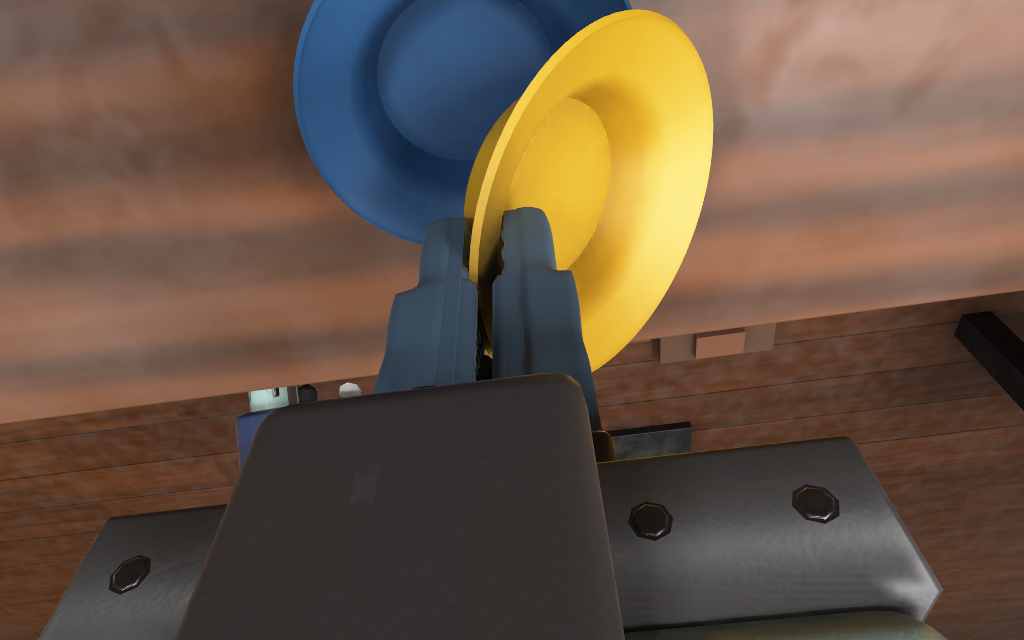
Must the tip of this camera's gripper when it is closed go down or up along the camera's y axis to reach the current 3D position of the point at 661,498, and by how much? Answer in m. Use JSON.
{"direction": "down", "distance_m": 0.036}

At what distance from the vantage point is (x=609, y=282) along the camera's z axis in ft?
0.632

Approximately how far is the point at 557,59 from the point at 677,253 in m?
0.093

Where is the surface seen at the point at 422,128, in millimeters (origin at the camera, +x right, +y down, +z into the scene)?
(-29, -63, 199)

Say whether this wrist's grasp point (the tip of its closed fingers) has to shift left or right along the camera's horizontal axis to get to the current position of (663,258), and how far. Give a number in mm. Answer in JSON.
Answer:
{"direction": "right", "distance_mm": 54}

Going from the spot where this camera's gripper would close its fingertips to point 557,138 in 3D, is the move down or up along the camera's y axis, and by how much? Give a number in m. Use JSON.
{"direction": "up", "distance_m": 0.034}

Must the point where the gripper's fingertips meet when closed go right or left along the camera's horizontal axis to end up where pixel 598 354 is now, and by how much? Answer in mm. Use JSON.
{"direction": "right", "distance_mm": 32}

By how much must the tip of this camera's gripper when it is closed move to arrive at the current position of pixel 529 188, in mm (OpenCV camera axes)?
(9, -20, 10)

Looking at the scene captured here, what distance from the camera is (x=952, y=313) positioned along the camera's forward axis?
130.1 centimetres

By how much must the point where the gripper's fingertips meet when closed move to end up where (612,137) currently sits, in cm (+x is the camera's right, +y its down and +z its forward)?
(3.5, -3.9, 2.5)

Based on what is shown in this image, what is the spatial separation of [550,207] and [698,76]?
5.4cm

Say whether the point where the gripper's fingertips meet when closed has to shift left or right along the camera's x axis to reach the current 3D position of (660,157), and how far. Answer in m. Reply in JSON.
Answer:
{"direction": "right", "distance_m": 0.049}

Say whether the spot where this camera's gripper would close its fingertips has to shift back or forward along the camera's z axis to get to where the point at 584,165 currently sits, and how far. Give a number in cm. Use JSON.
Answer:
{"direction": "forward", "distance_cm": 2.3}

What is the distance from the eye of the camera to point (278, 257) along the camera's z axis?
0.790 ft

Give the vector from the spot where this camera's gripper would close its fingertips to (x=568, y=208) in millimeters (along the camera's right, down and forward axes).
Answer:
(22, -18, 26)

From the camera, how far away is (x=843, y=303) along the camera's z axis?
26.3 cm

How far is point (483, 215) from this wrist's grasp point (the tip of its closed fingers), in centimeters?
3.2

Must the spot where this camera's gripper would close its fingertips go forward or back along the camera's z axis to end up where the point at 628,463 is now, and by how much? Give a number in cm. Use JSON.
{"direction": "back", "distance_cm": 8.4}

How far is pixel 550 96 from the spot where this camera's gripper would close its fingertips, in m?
0.043

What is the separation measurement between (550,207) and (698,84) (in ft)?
0.174
